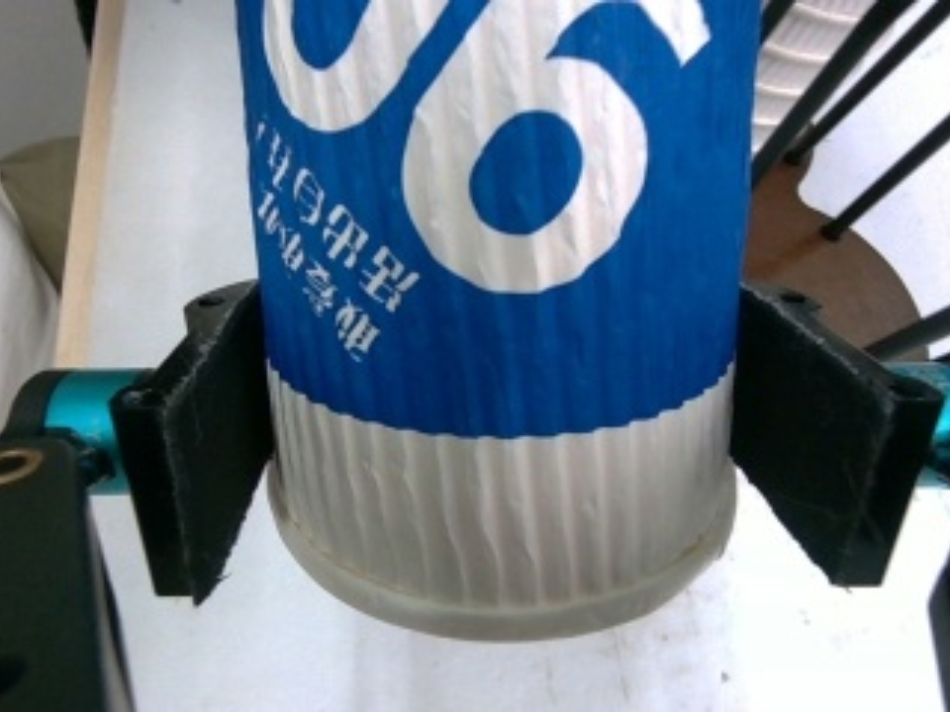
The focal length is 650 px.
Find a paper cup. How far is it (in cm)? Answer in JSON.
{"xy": [500, 140], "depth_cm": 6.3}
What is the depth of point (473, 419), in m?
0.074
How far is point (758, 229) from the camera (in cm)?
25.8
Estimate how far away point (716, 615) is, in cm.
20.9
